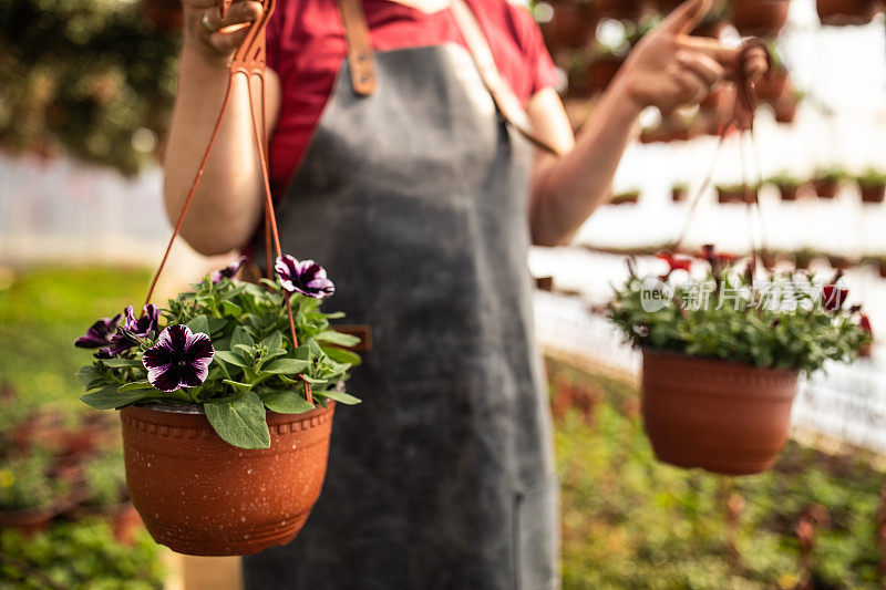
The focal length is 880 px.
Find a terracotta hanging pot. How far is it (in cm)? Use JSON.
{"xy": [223, 479], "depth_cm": 77.0}
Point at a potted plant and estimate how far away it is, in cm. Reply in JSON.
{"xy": [224, 406], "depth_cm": 75.1}
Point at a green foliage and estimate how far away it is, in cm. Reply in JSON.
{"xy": [237, 360], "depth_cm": 77.5}
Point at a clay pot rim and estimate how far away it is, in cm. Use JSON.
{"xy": [717, 361], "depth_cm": 107.3}
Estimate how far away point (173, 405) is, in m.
0.77
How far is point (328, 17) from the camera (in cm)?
106.9
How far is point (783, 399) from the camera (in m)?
1.08
